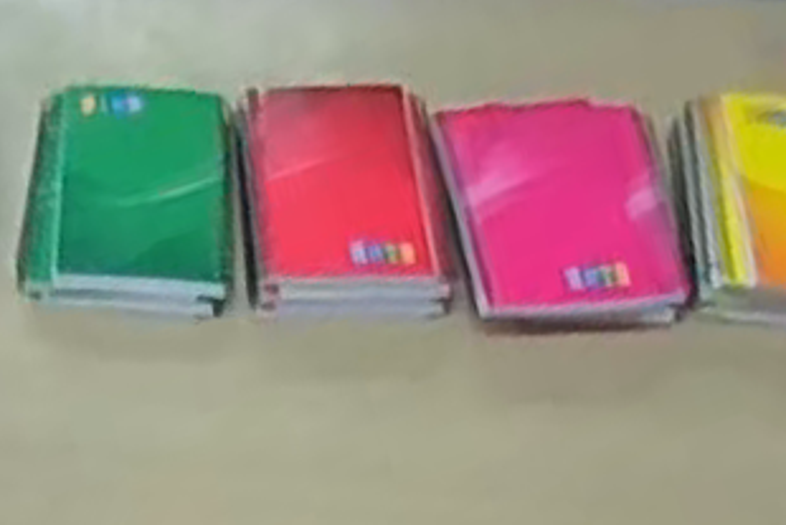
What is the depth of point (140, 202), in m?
0.80
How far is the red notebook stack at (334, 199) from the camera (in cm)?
81.1
